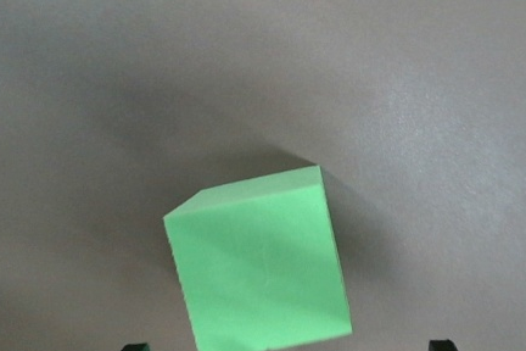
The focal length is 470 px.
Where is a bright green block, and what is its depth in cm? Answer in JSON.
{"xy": [253, 246], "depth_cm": 17.2}
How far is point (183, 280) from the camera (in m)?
0.17
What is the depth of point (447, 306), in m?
0.24
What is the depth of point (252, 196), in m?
0.17
